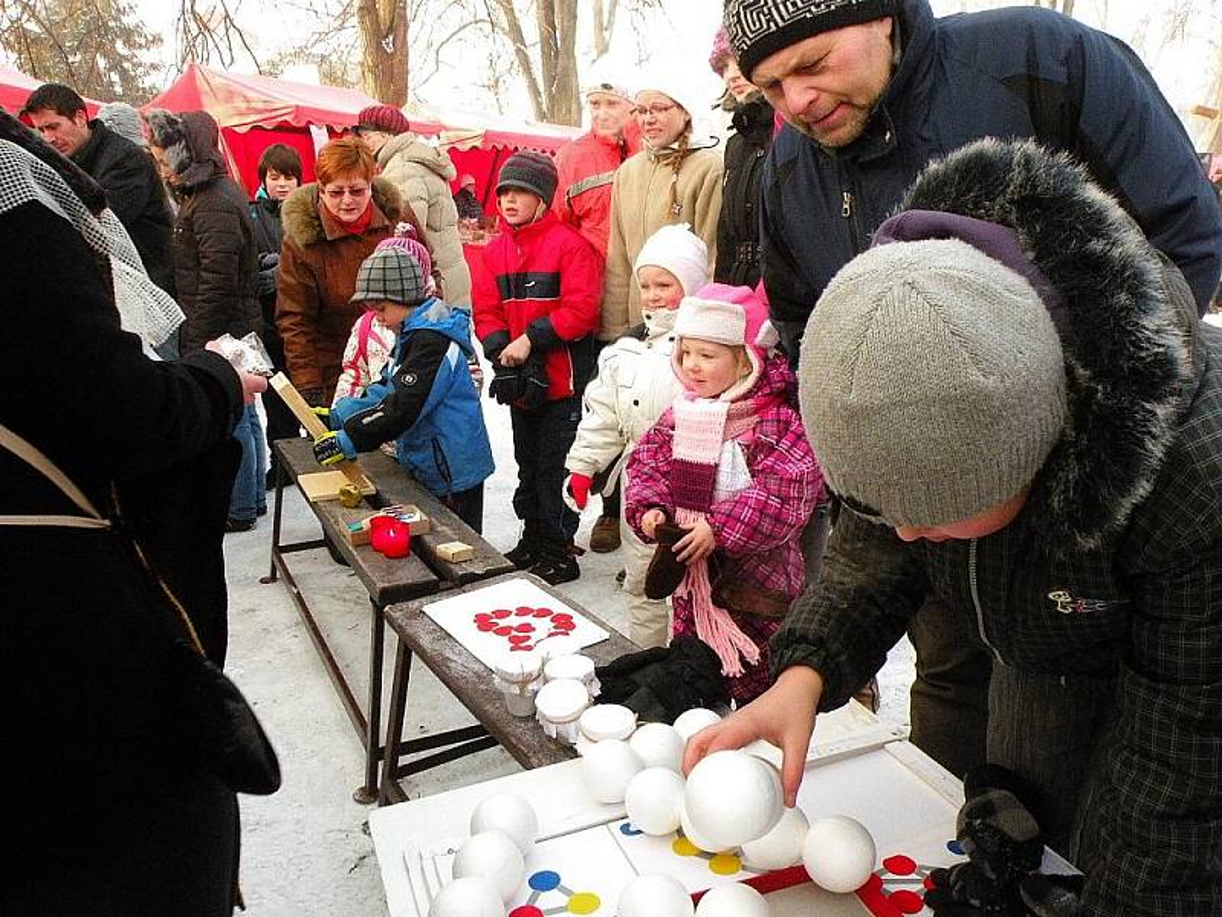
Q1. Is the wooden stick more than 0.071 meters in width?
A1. no

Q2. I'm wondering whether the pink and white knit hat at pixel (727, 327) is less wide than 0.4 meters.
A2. yes

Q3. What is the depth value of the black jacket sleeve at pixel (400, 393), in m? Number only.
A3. 2.89

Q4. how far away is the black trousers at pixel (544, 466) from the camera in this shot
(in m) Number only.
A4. 3.42

